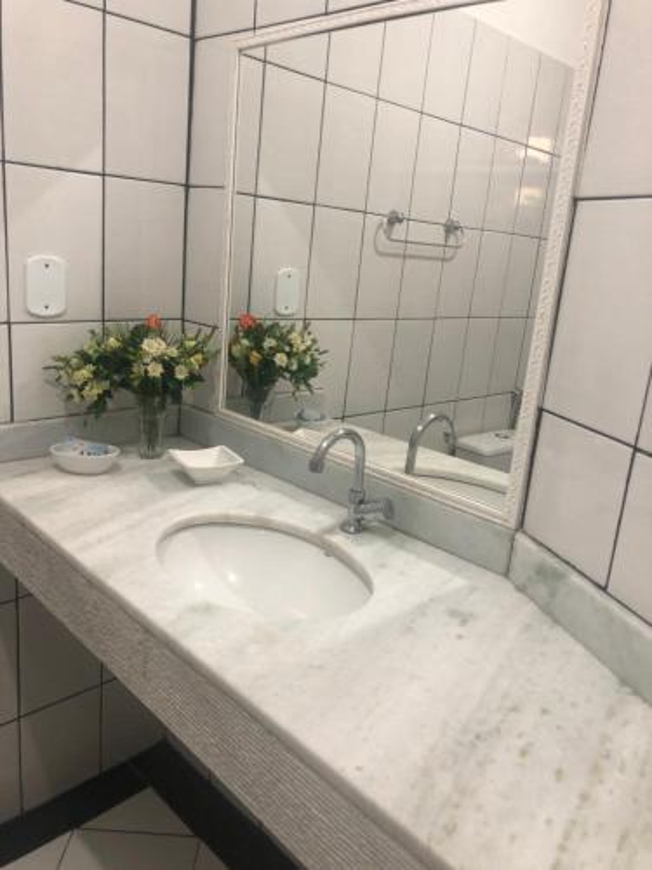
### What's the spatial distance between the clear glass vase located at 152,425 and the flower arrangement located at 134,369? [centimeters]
~13 cm

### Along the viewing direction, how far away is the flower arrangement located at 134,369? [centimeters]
~175 cm

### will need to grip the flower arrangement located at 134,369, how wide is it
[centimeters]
~28 cm

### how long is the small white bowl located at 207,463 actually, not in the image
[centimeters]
~13 cm

